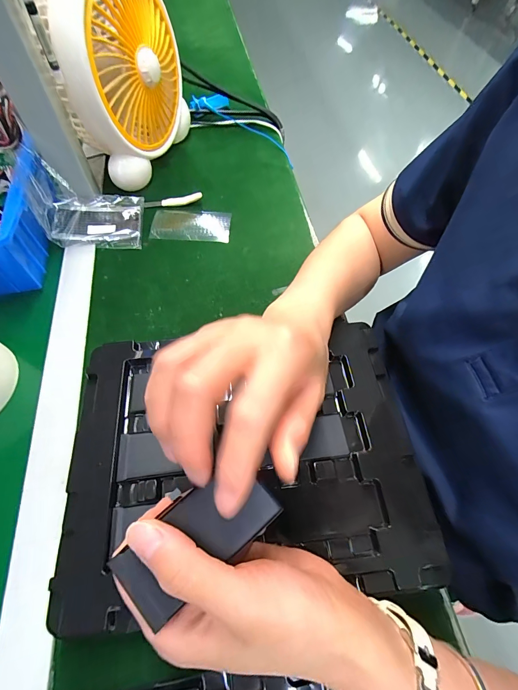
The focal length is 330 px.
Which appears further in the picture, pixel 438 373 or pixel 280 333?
pixel 438 373

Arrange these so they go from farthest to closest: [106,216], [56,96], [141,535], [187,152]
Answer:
1. [187,152]
2. [106,216]
3. [56,96]
4. [141,535]

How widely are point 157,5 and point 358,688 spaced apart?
687 mm

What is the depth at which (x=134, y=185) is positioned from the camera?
19.29 inches

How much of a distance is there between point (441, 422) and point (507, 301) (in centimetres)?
10.5

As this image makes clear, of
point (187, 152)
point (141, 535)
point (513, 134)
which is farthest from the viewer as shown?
point (187, 152)

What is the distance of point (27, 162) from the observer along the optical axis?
1.245ft

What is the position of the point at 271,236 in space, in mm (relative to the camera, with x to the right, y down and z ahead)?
(18, -148, 448)

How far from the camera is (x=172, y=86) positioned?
49.2cm

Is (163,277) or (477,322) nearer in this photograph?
(477,322)

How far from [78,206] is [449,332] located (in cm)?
47.6

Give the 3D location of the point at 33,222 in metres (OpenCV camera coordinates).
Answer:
(-0.266, -0.145, 0.387)

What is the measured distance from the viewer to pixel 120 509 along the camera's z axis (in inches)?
9.85

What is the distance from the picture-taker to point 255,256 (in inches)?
17.00

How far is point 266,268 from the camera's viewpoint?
1.367 ft

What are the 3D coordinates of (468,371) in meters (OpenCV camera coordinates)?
(0.142, 0.018, 0.222)

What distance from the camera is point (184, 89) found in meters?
0.555

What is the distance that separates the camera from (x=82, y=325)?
0.378 meters

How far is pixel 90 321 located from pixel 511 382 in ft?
1.292

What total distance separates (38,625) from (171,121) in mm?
632

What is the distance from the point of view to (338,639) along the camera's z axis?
0.148 meters

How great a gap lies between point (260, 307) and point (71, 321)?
219 mm

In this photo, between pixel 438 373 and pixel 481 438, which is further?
pixel 438 373
